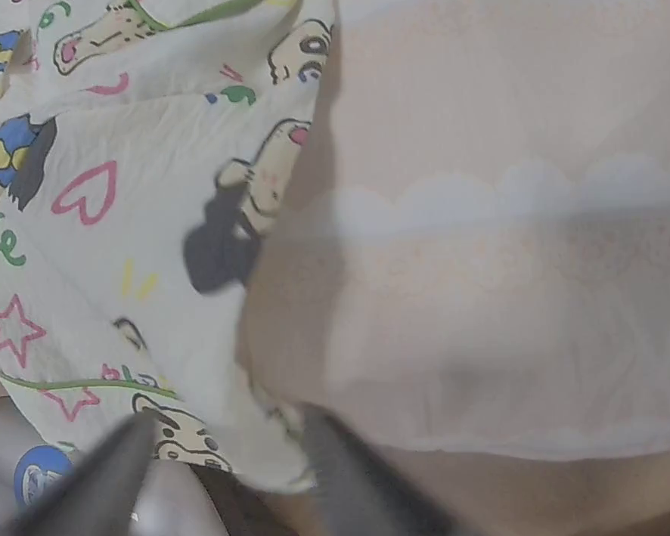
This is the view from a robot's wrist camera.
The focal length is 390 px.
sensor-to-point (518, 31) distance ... 11.3 cm
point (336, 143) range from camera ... 12.2 cm
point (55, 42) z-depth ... 11.0 cm
